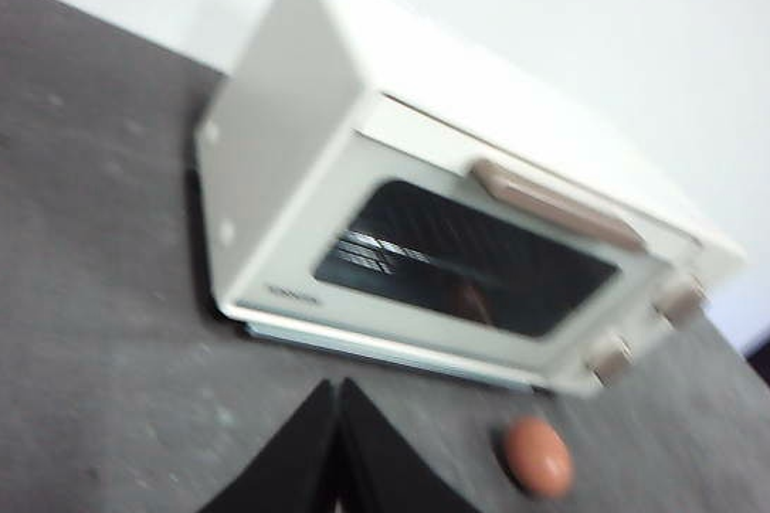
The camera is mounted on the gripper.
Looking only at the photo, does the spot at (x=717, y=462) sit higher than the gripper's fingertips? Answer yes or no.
No

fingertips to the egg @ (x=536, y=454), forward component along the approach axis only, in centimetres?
Roughly 28.5 centimetres

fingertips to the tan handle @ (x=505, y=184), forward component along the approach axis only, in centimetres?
Roughly 22.8 centimetres

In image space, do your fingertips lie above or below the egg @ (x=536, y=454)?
Above

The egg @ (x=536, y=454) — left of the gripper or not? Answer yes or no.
No

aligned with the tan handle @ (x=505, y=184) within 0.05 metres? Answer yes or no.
No

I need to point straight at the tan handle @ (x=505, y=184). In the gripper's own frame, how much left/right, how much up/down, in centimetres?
Right 8.8 centimetres and down 2.1 centimetres

